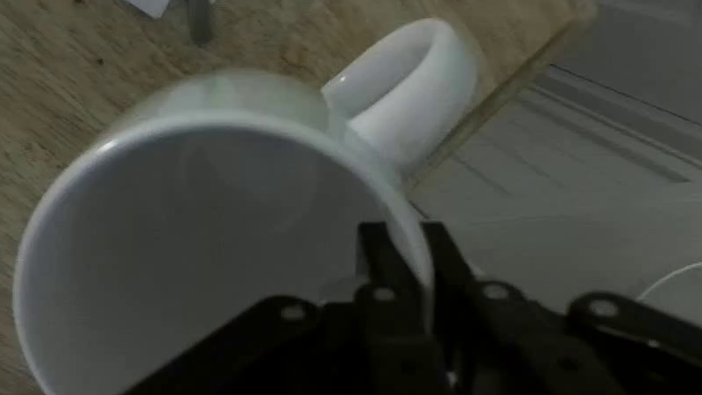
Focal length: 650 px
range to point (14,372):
0.302 m.
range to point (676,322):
0.122 m.
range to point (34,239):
0.137 m.
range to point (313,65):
0.291 m.
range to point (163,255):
0.204 m.
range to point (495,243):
0.508 m.
